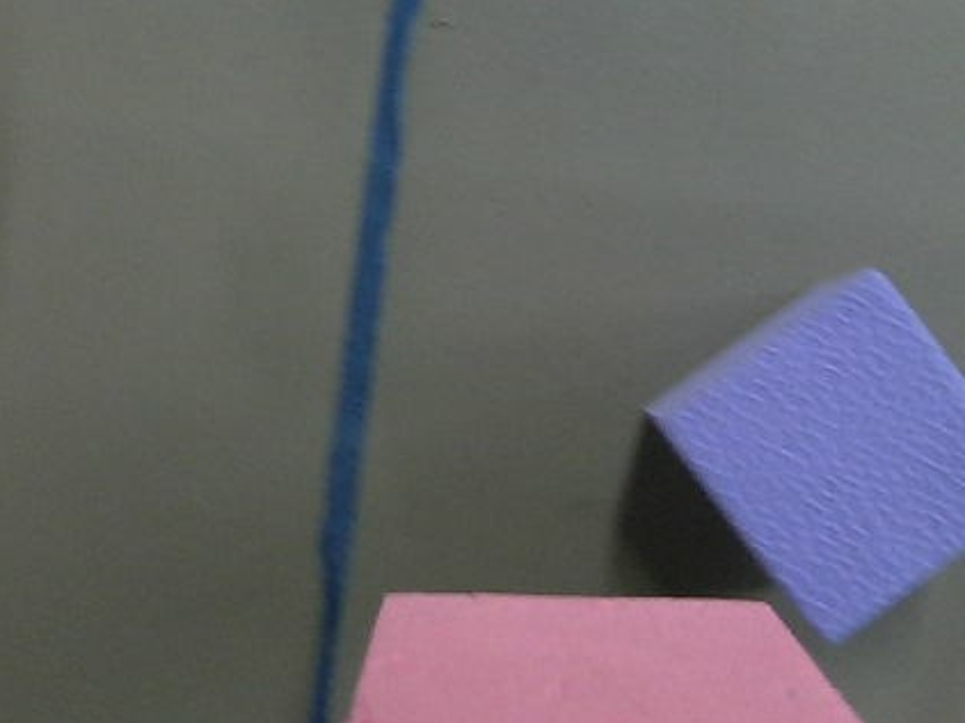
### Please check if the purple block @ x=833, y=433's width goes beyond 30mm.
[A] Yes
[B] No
A

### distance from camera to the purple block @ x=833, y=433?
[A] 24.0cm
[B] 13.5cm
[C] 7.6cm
A

